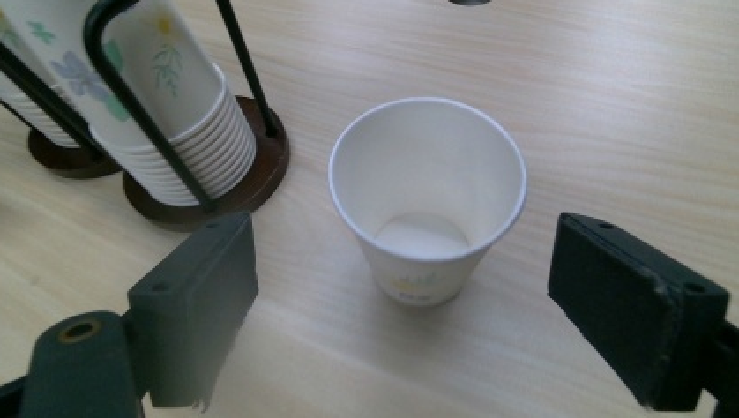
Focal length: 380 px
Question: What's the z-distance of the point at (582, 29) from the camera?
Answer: 296mm

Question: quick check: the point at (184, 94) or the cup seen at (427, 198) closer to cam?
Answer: The point at (184, 94)

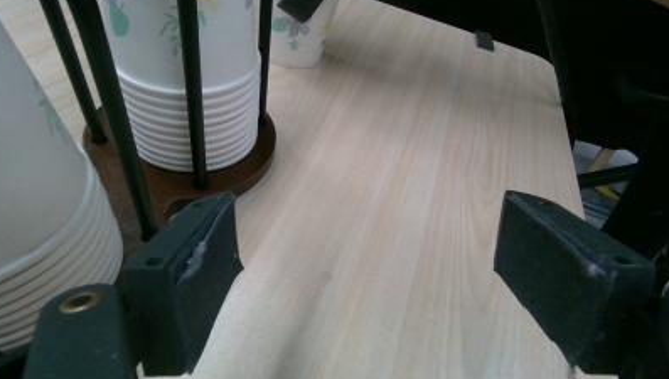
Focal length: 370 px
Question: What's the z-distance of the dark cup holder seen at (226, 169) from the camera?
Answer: 204mm

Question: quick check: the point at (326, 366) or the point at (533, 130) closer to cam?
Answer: The point at (326, 366)

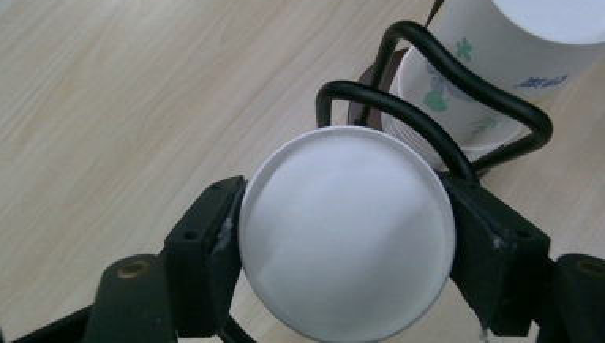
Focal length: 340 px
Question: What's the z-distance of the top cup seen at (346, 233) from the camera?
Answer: 82mm

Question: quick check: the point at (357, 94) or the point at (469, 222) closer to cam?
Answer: The point at (469, 222)

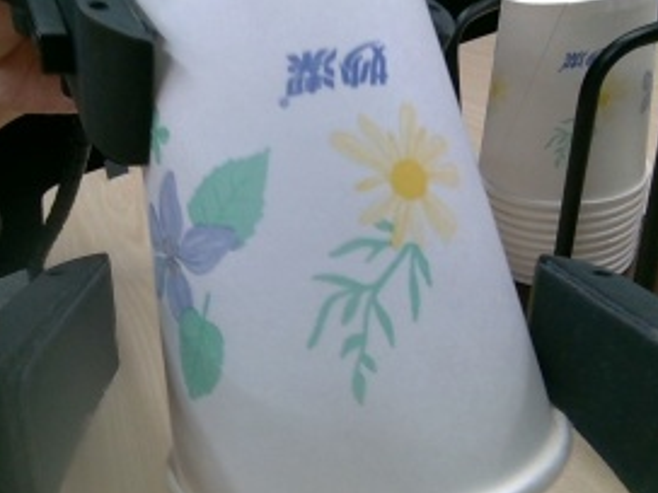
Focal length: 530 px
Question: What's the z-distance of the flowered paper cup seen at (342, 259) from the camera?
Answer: 71mm

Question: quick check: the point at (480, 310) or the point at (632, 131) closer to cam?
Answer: The point at (480, 310)

